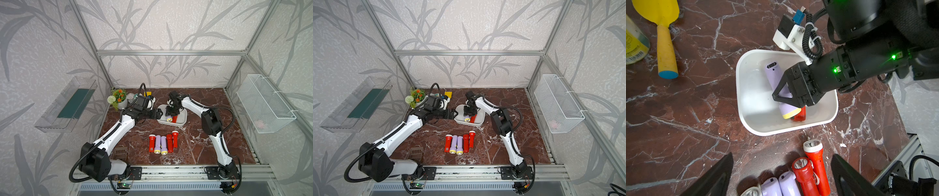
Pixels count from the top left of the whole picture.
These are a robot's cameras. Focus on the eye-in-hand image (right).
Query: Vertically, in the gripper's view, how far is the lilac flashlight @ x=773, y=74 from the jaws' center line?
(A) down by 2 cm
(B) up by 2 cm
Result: B
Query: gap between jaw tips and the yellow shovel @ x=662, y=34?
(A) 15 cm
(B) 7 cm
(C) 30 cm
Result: C
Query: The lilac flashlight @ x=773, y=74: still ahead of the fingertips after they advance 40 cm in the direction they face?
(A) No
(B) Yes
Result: A
